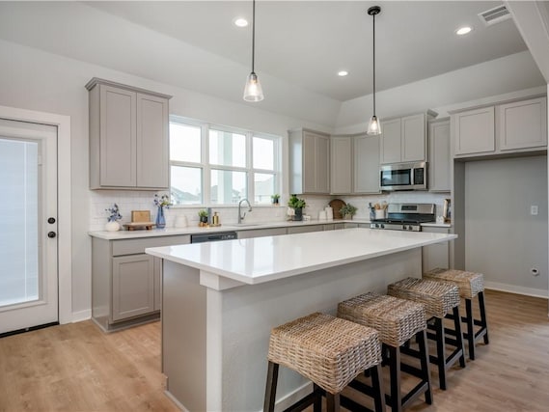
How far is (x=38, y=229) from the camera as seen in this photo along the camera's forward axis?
3.10m

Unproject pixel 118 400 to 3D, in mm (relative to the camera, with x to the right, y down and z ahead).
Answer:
(-961, 1197, 1958)

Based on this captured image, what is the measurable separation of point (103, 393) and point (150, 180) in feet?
6.96

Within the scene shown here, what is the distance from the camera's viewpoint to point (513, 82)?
4.15m

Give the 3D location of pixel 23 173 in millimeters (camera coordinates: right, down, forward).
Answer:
(-2378, -311, 3007)

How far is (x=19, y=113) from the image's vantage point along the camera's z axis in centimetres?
296

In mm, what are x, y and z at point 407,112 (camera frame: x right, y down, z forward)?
(2132, -1500, 5194)

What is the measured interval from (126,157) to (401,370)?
10.2 feet

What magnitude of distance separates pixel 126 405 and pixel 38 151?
252 cm

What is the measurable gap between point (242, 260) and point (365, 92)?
4.48 metres

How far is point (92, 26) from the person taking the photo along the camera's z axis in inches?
119

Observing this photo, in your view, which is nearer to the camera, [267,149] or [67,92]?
[67,92]

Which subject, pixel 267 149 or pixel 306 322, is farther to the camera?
pixel 267 149

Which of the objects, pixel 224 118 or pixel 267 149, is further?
pixel 267 149

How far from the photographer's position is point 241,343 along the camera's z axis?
64.6 inches

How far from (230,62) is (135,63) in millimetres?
1119

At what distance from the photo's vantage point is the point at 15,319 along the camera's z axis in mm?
2971

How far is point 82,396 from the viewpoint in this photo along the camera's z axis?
2.00 m

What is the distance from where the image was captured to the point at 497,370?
2338 mm

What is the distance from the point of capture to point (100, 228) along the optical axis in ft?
11.3

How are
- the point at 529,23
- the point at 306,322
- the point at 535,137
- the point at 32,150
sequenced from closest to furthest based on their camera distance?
the point at 306,322 < the point at 529,23 < the point at 32,150 < the point at 535,137

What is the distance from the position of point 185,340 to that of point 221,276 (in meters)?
0.60

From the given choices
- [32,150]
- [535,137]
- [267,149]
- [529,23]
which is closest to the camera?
[529,23]
